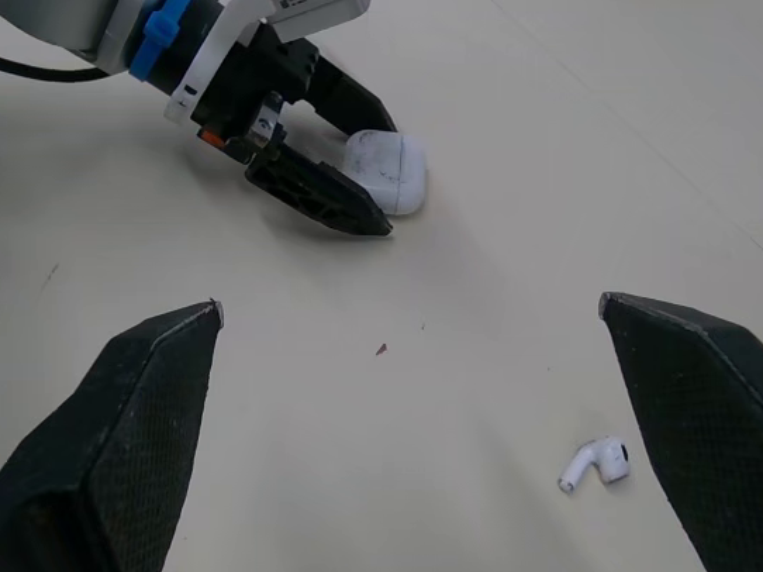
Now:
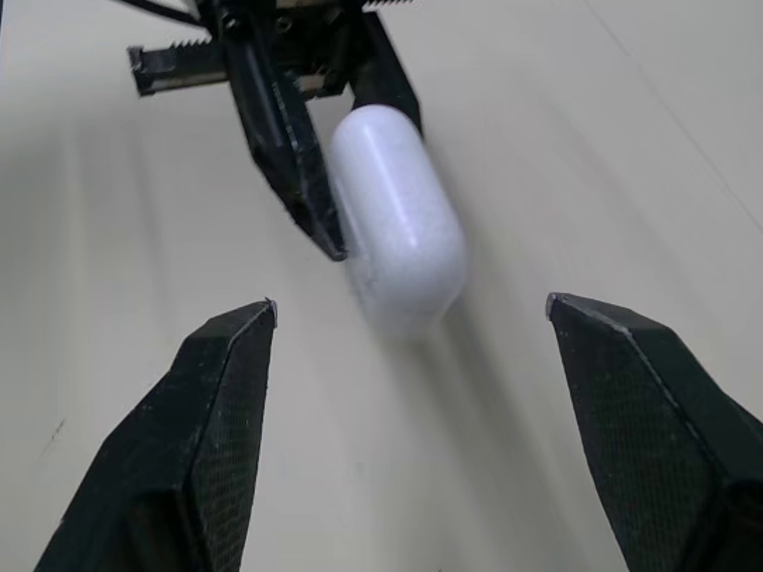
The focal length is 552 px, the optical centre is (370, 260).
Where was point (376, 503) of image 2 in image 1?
[397, 328]
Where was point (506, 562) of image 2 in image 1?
[507, 350]
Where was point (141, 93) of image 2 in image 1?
moved
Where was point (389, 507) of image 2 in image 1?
[408, 329]
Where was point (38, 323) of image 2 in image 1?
[40, 237]
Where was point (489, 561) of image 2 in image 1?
[494, 351]
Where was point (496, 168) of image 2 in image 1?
[427, 93]
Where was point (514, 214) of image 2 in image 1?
[449, 123]
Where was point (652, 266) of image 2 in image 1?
[558, 151]
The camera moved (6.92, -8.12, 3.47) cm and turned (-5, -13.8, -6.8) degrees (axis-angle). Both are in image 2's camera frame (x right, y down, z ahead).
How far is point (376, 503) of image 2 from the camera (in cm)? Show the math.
In image 1: (397, 328)
Lens distortion: small
Corrected for the turn = (397, 328) rotated by (5, 13.8, 6.8) degrees = (528, 292)
Disparity in y = 292 − 503 = -211 px
Pixels from centre = 292 − 260 = 32 px
Depth = (focal length × move down − pixels from centre × move ahead) / disparity = (552 × (-8.12) − 32 × 3.47) / (-211) = (-4482.24 − 111.04) / (-211) = -4593.28 / (-211) = 21.8 cm
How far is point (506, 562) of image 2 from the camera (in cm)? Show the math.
In image 1: (507, 350)
Lens distortion: small
Corrected for the turn = (507, 350) rotated by (5, 13.8, 6.8) degrees = (647, 332)
Disparity in y = 332 − 562 = -230 px
Pixels from centre = 332 − 260 = 72 px
Depth = (focal length × move down − pixels from centre × move ahead) / disparity = (552 × (-8.12) − 72 × 3.47) / (-230) = (-4482.24 − 249.84) / (-230) = -4732.08 / (-230) = 20.6 cm
